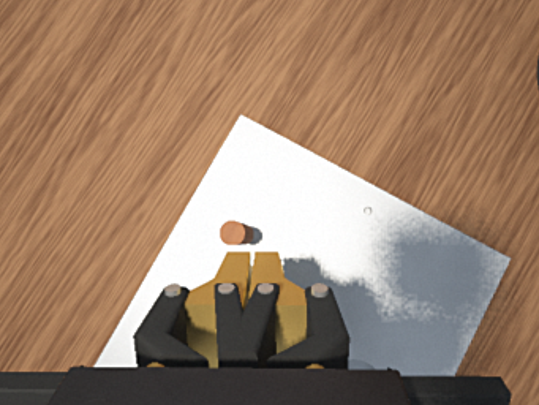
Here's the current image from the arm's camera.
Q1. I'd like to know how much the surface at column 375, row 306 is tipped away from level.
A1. about 0°

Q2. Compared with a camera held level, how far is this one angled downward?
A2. about 84°

